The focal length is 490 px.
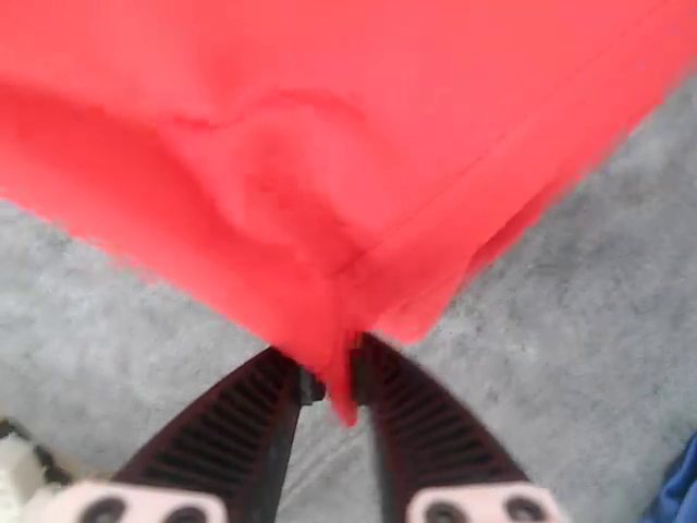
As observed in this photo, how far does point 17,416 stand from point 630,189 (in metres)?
0.220

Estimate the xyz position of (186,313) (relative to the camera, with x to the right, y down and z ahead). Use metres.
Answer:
(-0.055, 0.016, 0.158)

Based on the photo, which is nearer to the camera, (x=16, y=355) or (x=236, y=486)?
(x=236, y=486)

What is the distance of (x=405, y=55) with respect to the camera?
11.7cm

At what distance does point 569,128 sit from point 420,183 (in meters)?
0.038

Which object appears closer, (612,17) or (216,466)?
(216,466)

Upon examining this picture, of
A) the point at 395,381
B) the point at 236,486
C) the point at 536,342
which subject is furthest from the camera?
the point at 536,342

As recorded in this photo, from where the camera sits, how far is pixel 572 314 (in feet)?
0.504

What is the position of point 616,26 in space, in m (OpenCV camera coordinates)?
(0.058, -0.053, 0.111)

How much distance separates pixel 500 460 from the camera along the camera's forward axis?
84mm

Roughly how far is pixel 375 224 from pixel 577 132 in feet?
0.182

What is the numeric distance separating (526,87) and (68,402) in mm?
181

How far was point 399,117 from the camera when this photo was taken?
0.124m

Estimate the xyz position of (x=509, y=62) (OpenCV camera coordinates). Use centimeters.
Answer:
(3.5, -4.7, 11.6)

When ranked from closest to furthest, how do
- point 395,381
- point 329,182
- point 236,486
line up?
1. point 236,486
2. point 395,381
3. point 329,182

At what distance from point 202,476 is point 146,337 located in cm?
9.4

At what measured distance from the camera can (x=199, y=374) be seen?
0.168m

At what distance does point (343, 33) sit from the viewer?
11.5 centimetres

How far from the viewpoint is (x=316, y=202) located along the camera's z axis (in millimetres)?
133

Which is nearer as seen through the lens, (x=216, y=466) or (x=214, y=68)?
(x=216, y=466)

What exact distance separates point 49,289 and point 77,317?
0.012 metres

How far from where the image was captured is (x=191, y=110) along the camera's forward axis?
126 mm

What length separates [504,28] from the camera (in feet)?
0.369
